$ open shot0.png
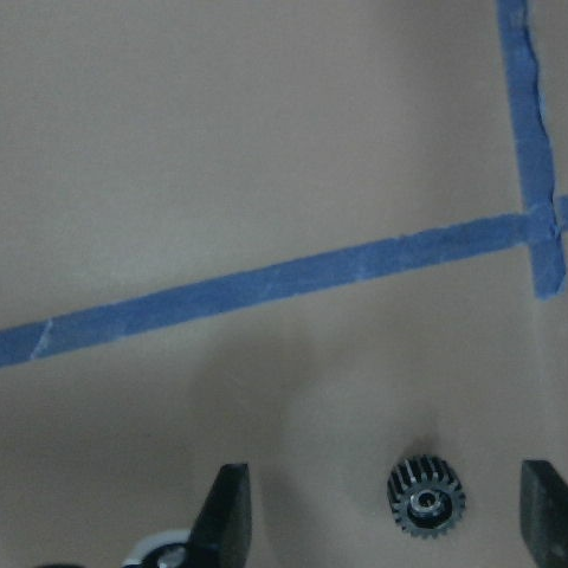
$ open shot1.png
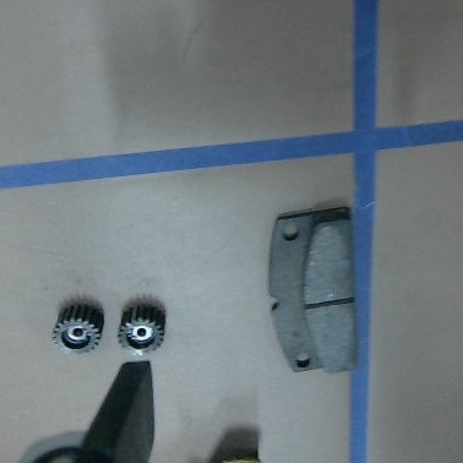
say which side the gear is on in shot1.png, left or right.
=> Left
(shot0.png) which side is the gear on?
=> Right
